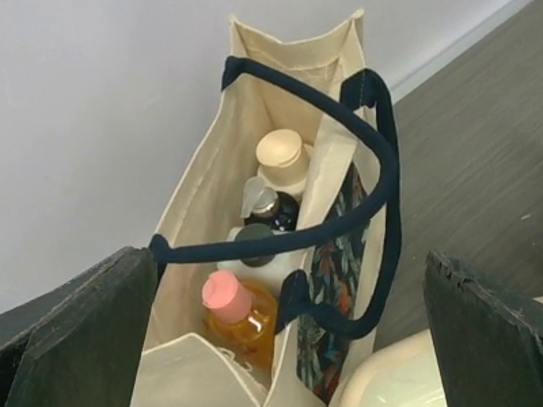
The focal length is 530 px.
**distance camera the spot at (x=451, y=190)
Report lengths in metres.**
0.612 m

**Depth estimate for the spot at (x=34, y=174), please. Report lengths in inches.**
21.6 in

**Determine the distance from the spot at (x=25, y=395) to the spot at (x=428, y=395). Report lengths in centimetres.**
46.2 cm

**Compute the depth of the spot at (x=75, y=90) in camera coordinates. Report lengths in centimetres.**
52.0 cm

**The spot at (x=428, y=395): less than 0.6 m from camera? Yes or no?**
yes

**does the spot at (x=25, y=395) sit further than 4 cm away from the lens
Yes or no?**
yes

